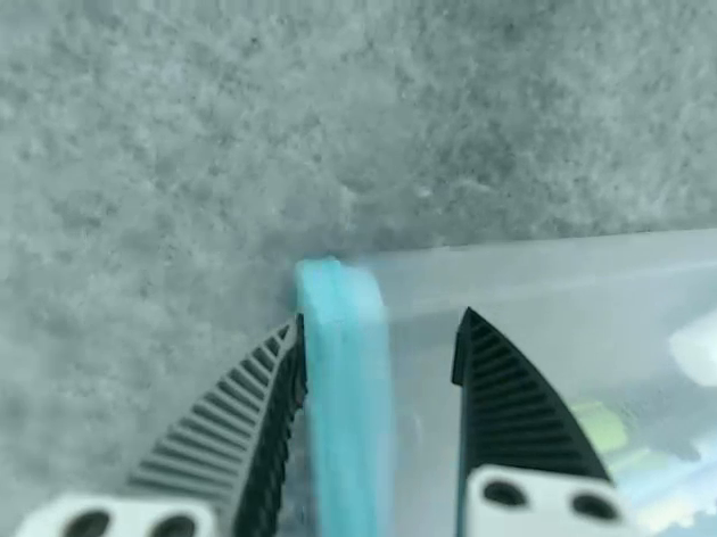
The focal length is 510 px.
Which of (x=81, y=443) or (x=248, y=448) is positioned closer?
(x=248, y=448)

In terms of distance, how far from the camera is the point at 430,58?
0.460 ft

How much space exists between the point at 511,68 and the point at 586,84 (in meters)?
0.02

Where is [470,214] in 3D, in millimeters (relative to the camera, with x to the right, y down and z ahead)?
(33, -16, 152)

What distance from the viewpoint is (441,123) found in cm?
14.4

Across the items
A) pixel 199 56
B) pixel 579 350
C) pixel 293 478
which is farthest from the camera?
pixel 579 350

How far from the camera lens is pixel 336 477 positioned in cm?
13.8

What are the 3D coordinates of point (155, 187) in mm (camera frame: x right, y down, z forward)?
(-51, -20, 130)

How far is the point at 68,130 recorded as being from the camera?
0.403 ft

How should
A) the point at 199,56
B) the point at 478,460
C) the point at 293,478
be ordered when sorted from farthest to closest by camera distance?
the point at 293,478
the point at 199,56
the point at 478,460

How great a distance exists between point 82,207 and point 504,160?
11.4cm

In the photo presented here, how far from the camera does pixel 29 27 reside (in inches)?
4.61

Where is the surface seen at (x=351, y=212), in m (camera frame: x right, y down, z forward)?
(-0.002, -0.016, 0.143)

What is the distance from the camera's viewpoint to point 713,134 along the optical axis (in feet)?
0.53

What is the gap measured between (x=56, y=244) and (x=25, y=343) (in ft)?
0.09

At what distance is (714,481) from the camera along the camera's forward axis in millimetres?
221

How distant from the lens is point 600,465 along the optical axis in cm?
8.2

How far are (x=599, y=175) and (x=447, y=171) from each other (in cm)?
4.9

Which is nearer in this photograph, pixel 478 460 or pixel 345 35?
pixel 478 460

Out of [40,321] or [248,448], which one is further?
[40,321]

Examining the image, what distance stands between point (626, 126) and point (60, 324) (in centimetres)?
16.8

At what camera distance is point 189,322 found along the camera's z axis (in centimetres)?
13.8

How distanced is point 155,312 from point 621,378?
0.557 ft
